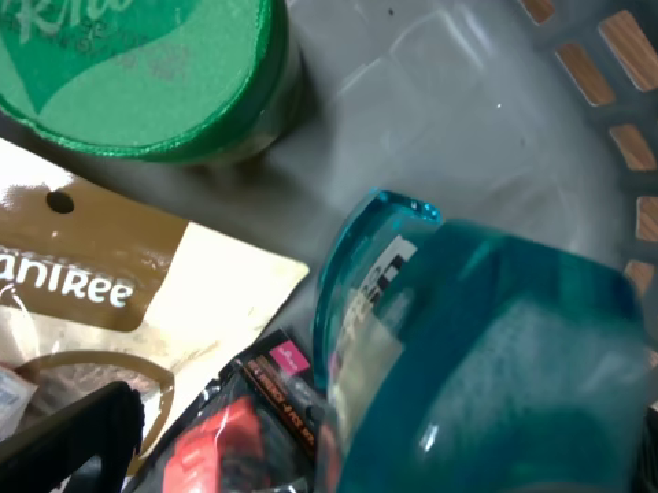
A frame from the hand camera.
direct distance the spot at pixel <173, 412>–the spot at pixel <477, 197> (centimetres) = 16
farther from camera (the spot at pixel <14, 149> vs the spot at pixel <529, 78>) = spot at pixel <529, 78>
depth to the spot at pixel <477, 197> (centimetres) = 18
